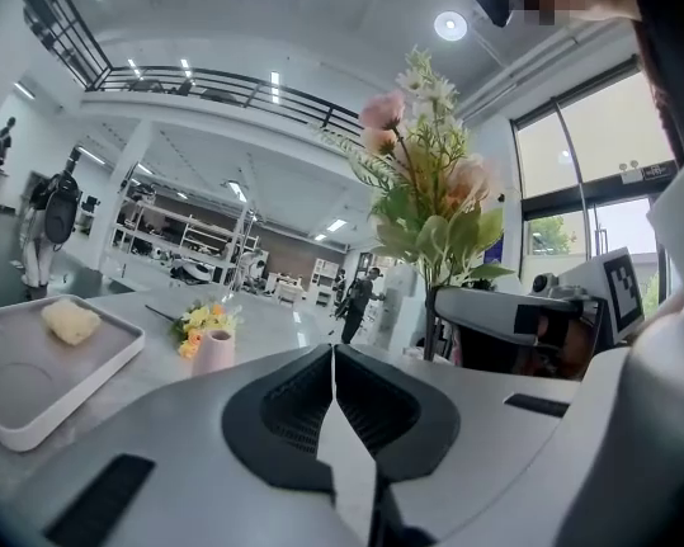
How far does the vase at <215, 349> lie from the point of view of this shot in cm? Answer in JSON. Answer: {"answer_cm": 20.9}
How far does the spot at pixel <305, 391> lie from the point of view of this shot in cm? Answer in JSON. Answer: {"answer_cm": 8.2}
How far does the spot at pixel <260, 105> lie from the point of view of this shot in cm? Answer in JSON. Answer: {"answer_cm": 208.2}
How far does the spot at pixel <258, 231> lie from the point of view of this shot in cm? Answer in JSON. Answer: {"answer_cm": 497.2}
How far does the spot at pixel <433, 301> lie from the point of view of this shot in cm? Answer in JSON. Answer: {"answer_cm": 13.9}
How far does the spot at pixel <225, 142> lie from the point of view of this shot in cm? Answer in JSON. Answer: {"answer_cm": 202.0}
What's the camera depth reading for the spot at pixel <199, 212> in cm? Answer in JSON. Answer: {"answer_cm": 472.7}
